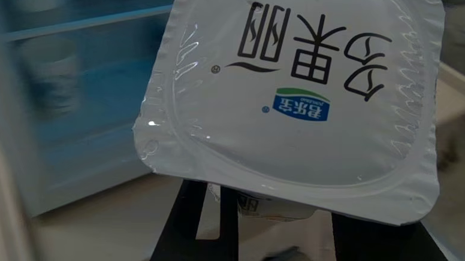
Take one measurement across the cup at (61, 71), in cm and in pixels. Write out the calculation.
Actual span ≈ 6.4 cm
Edge pixels: (31, 82), (80, 65)
Apparent span = √((80 − 31)² + (82 − 65)²) = 52 px
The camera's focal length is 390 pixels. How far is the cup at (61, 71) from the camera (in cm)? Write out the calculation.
Depth = focal length × actual span ÷ apparent span = 390 × 6.4 ÷ 52 = 48.0 cm
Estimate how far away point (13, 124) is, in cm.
37.9
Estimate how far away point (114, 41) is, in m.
0.615
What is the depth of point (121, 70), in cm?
63.7
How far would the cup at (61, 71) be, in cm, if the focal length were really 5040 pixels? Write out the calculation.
Depth = focal length × actual span ÷ apparent span = 5040 × 6.4 ÷ 52 = 620.3 cm
